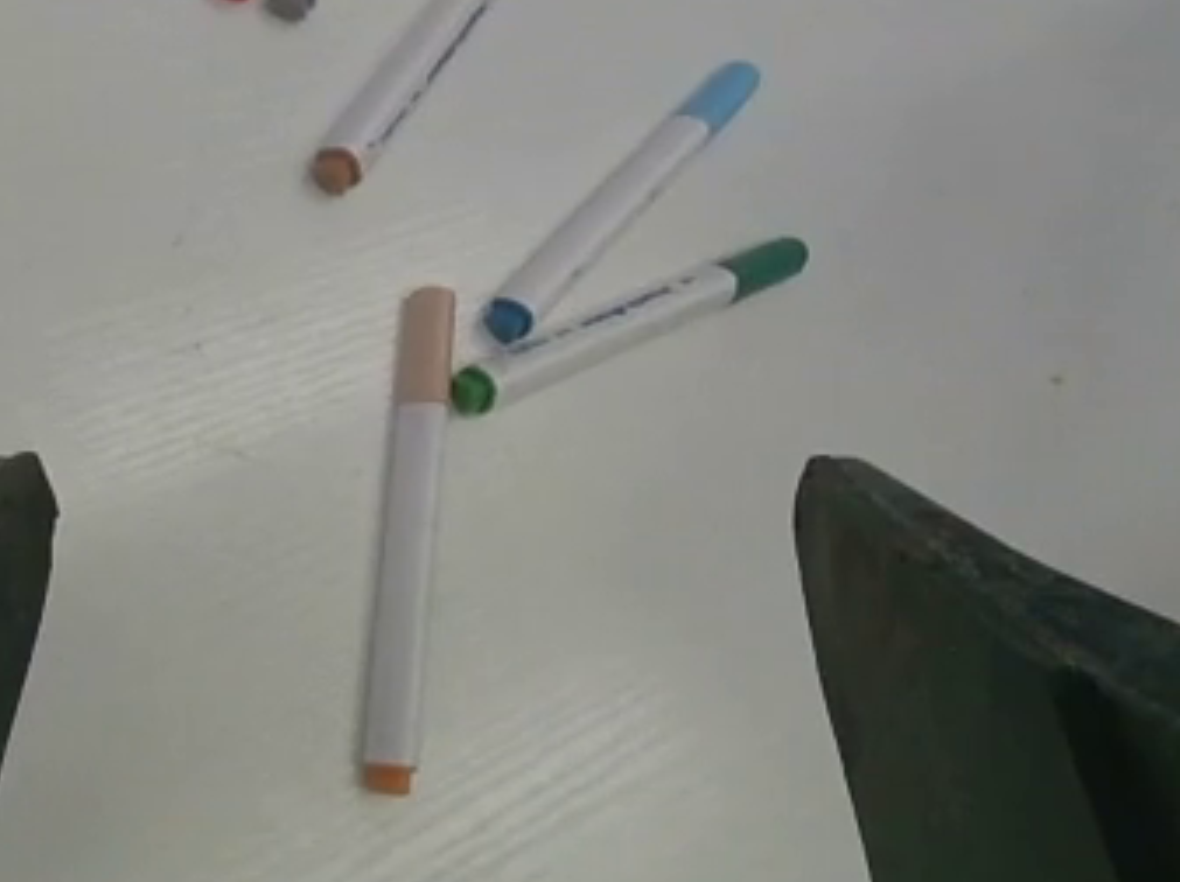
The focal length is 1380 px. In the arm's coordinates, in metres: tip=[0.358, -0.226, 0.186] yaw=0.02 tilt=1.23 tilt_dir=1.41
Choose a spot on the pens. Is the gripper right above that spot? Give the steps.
Pens: pixel (404, 575)
Spot straight below the gripper: (107, 617)
Gap right in the picture ≈ 0.070 m
Gap up in the picture ≈ 0.013 m
Picture right, in the arm's axes = (cos(yaw), sin(yaw)) = (cos(0.02), sin(0.02)) = (1.000, 0.020)
Picture up, in the arm's axes = (-sin(yaw), cos(yaw)) = (-0.020, 1.000)
Move = gap right × picture right + gap up × picture up = 0.070 × (1.000, 0.020) + 0.013 × (-0.020, 1.000) = (0.070, 0.014) m
Goal = tip + move = (0.358, -0.226) + (0.070, 0.014) = (0.428, -0.212) m
Distance to move = √(0.070² + 0.014²) = 0.071 m
Lined up (within 0.02 m)? 0.071 ≥ 0.02, so no
